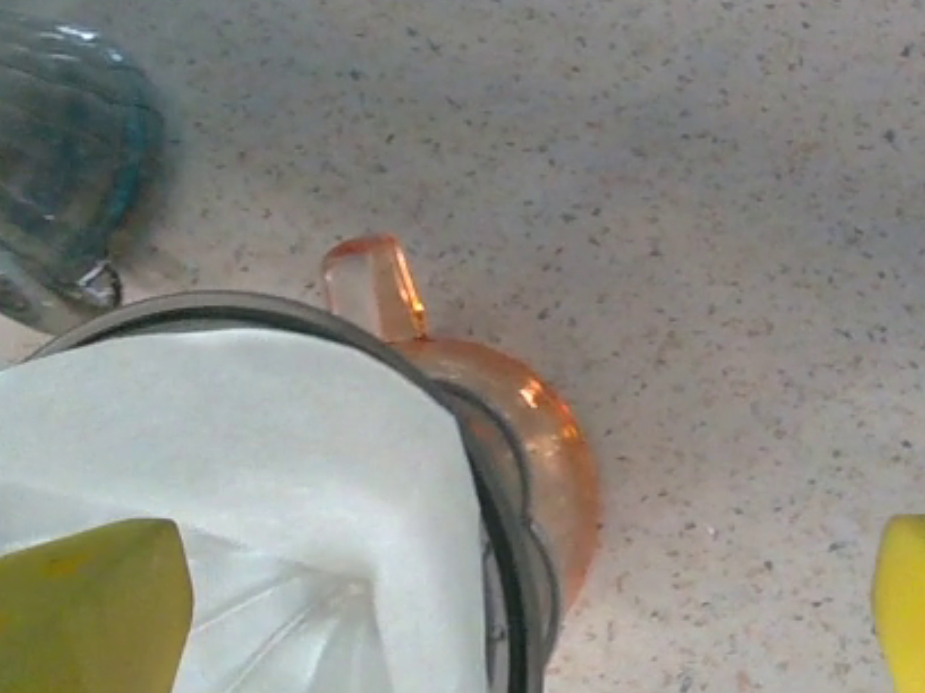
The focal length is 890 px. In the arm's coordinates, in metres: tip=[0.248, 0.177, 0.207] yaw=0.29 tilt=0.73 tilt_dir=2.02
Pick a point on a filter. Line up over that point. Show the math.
Filter: at (218, 474)
Spot straight below the gripper: (612, 502)
Gap right in the picture ≈ -0.051 m
Gap up in the picture ≈ 0.009 m
Picture right, in the arm's axes = (cos(yaw), sin(yaw)) = (cos(0.29), sin(0.29)) = (0.958, 0.286)
Picture up, in the arm's axes = (-sin(yaw), cos(yaw)) = (-0.286, 0.958)
Move = gap right × picture right + gap up × picture up = -0.051 × (0.958, 0.286) + 0.009 × (-0.286, 0.958) = (-0.051, -0.006) m
Goal = tip + move = (0.248, 0.177) + (-0.051, -0.006) = (0.197, 0.171) m
Length of the move = √((-0.051)² + (-0.006)²) = 0.051 m
Already lined up (within 0.02 m)? 0.051 ≥ 0.02, so no
